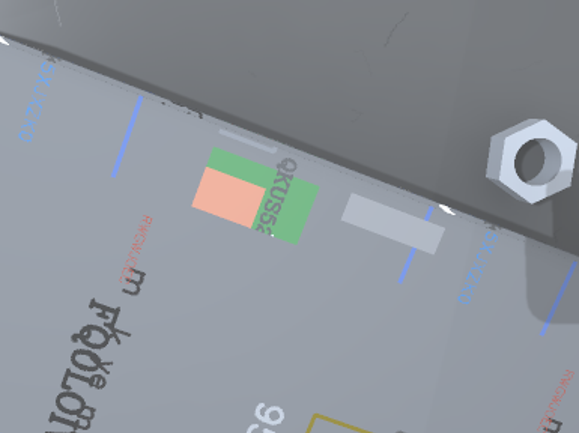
Determine whether the nut at (x=551, y=169) is positioned at a distance of less than 40 centimetres from the camera.
(A) Yes
(B) No
Answer: A
Camera distance of the book at (x=211, y=370)?
(A) 7.3 centimetres
(B) 27.0 centimetres
(C) 14.1 centimetres
Answer: C
Hey, which is nearer the camera, the spot at (x=509, y=137) or the spot at (x=233, y=292)?
(A) the spot at (x=233, y=292)
(B) the spot at (x=509, y=137)
Answer: A
Of the spot at (x=415, y=406) and the spot at (x=554, y=206), which sits deeper in the scene?
(A) the spot at (x=415, y=406)
(B) the spot at (x=554, y=206)
Answer: B
Work out how far the spot at (x=420, y=406) is from the camera's viewpoint.
(A) 14.6 centimetres
(B) 27.9 centimetres
Answer: A
Which is closer: the spot at (x=294, y=244), the spot at (x=69, y=6)?
(A) the spot at (x=69, y=6)
(B) the spot at (x=294, y=244)
Answer: B
Now find how far the spot at (x=233, y=292) is from the book at (x=211, y=370). Answer in cm.
Answer: 1.6 centimetres
